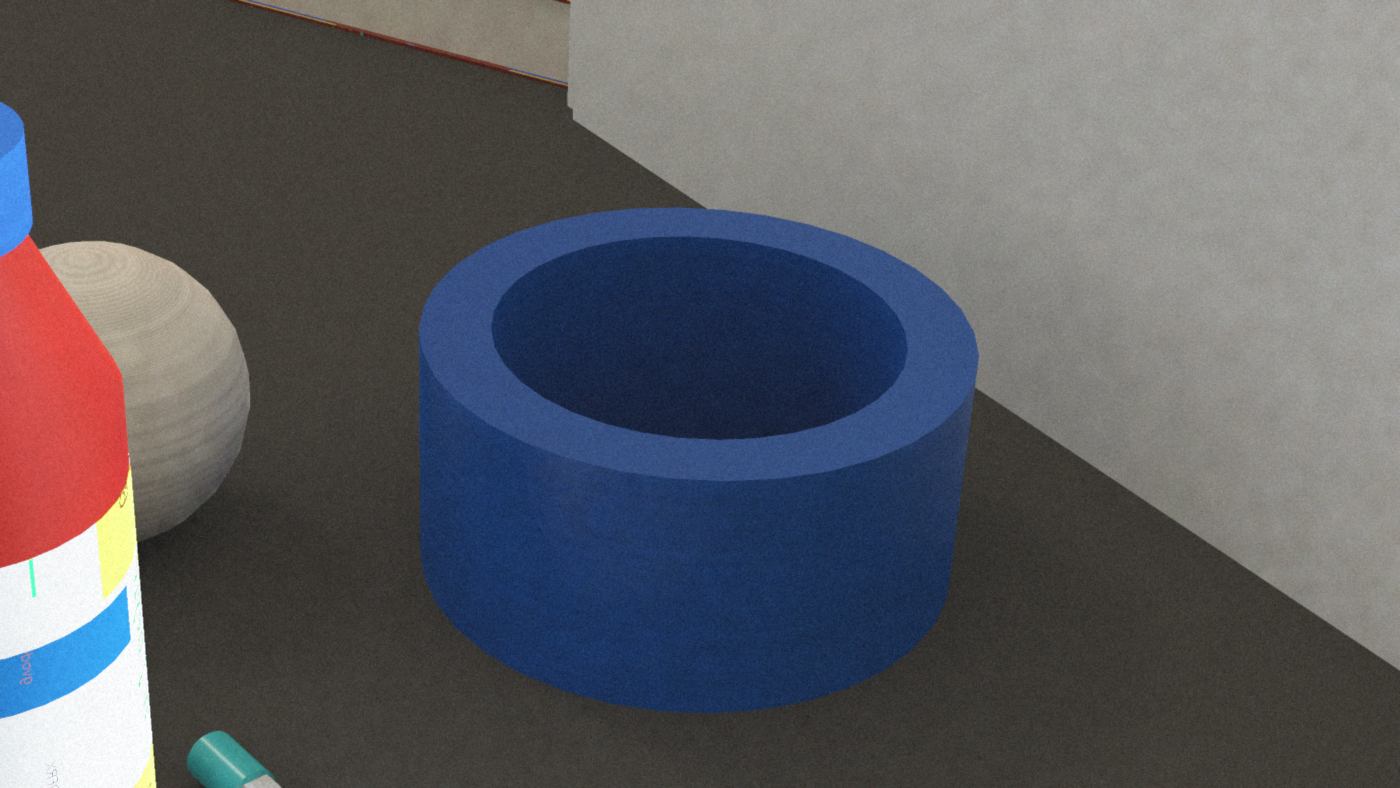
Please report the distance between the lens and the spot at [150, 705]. 40.3 cm
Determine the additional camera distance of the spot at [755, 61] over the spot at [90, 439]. 24.0 cm
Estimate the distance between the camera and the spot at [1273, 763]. 40.7 cm
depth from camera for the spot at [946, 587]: 44.0 cm
